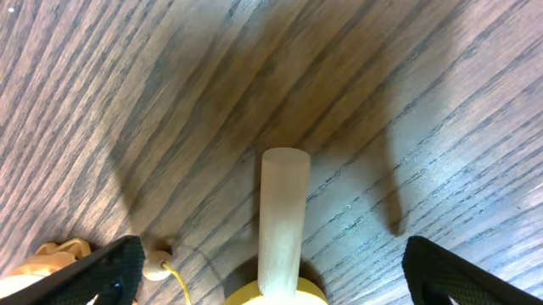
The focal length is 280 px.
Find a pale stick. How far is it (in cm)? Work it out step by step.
Location: (282, 213)
Edges: (259, 222), (303, 224)
Size in pixels = √((303 − 259)² + (224 − 222)²) = 44 px
Physical size ≈ 1.4 cm
Distance = focal length × physical size / size in pixels = 280 × 1.4 / 44 = 8.9 cm
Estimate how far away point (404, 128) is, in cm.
8.7
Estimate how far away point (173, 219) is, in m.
0.110
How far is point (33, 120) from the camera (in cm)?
9.7
